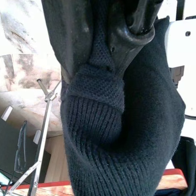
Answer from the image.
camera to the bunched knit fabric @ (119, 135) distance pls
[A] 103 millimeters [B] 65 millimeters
[B]

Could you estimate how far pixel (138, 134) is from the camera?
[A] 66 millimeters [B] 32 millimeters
[A]

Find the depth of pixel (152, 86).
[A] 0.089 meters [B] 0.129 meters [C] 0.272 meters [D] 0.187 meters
[A]

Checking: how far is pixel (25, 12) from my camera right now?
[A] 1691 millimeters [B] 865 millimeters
[B]

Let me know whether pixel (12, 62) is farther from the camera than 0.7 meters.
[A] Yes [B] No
[A]

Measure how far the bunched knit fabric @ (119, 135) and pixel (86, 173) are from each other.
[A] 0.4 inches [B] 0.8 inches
[B]

